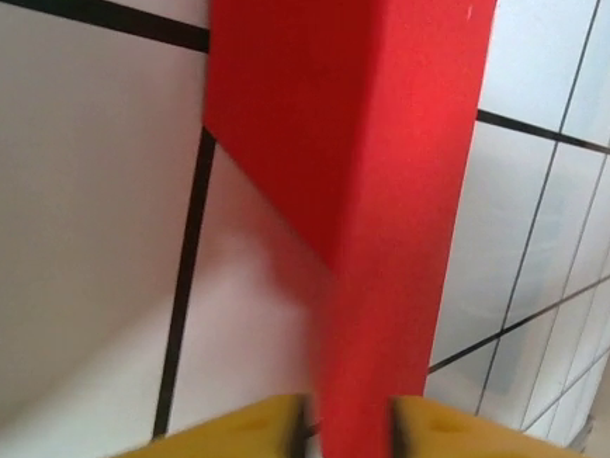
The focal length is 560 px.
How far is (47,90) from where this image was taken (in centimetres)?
8.1

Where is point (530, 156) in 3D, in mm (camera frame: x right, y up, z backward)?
(96, 31, -230)

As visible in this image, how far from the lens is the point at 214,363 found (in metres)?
0.125

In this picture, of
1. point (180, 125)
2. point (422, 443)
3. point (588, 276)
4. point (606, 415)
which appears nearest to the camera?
point (422, 443)

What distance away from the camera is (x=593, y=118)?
0.929 feet

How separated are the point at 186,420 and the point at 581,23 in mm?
219

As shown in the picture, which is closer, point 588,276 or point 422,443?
point 422,443

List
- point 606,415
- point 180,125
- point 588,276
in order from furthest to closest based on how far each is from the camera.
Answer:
point 606,415 > point 588,276 > point 180,125

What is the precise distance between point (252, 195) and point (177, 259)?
0.021 m

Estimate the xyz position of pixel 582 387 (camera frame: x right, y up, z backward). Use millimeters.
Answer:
(270, -154, -524)

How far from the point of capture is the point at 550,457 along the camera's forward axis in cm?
6.8

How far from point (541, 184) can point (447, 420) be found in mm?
200

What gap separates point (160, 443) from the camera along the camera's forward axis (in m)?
0.075

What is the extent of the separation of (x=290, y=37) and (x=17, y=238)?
0.052 m

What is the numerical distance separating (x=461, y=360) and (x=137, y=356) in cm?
17.3

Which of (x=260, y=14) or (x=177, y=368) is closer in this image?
(x=260, y=14)

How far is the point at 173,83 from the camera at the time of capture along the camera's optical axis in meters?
0.095

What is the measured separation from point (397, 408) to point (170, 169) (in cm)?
5.6

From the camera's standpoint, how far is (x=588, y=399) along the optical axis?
581 millimetres

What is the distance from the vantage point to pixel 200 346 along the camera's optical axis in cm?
12.0

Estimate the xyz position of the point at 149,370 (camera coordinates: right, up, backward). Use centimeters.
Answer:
(-3.0, -2.8, -11.2)

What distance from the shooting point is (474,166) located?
7.59 inches

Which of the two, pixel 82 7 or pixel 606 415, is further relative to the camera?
pixel 606 415
